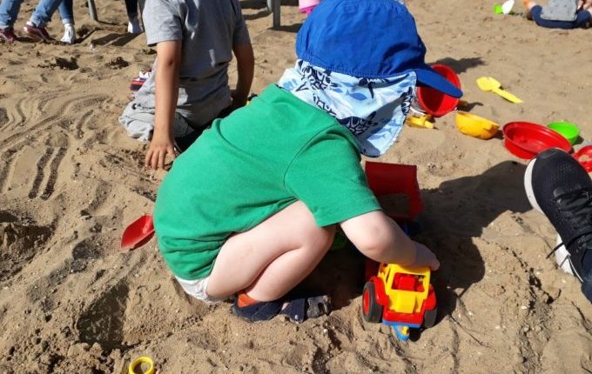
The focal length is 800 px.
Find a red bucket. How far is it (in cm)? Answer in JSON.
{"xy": [438, 97], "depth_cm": 186.4}
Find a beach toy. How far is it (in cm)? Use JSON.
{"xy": [400, 298], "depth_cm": 115.3}
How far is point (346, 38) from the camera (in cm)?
103.3
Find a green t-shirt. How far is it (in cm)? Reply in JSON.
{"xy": [257, 179], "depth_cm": 106.4}
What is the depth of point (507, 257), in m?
1.303
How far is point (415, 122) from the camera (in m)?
1.766
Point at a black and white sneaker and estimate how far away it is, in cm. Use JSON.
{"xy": [564, 206], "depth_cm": 133.2}
